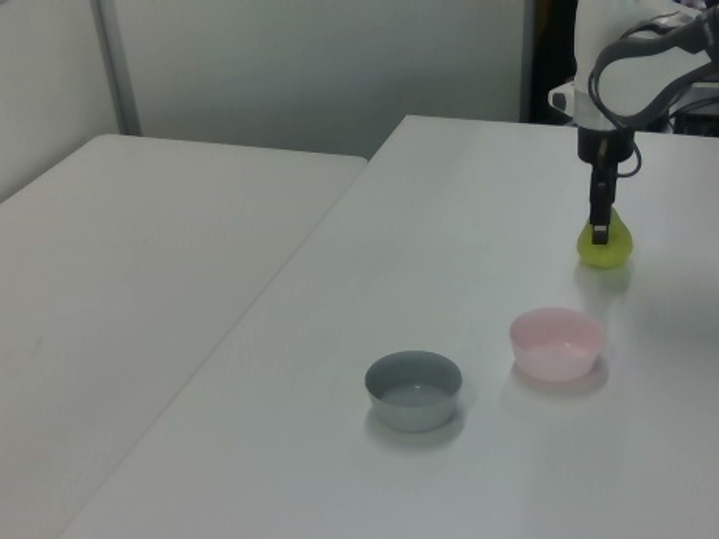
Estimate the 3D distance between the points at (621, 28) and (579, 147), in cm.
17.5
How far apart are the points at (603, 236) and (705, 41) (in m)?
0.35
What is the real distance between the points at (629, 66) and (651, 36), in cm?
4.8
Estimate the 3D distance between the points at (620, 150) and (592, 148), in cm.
3.7
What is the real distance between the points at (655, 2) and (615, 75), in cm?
13.0
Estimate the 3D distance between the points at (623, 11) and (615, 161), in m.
0.20
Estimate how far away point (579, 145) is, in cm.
129.0
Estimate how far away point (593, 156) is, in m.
1.28
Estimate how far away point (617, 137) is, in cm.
125.4
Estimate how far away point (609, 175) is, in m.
1.29
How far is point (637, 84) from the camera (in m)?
1.08
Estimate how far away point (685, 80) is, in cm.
105.2
